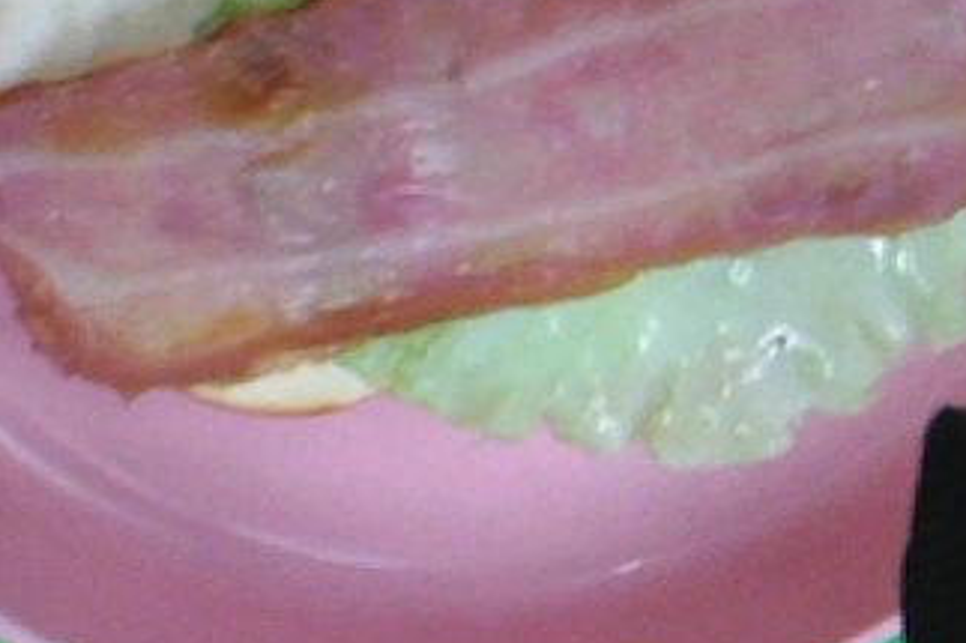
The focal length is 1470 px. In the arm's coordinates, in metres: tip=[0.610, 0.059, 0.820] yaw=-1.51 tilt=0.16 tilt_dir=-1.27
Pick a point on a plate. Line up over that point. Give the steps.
Plate: at (375, 581)
Where the gripper would land: (240, 242)
Error right in the image ≈ 0.021 m
Error up in the image ≈ -0.059 m
Image right, in the arm's axes = (cos(yaw), sin(yaw)) = (cos(-1.51), sin(-1.51)) = (0.061, -0.998)
Image up, in the arm's axes = (-sin(yaw), cos(yaw)) = (0.998, 0.061)
Move = error right × image right + error up × image up = 0.021 × (0.061, -0.998) + (-0.059) × (0.998, 0.061) = (-0.058, -0.025) m
New position = tip + move = (0.610, 0.059) + (-0.058, -0.025) = (0.552, 0.034) m
Distance to move = √((-0.058)² + (-0.025)²) = 0.063 m
Already lined up (within 0.02 m)? 0.063 ≥ 0.02, so no
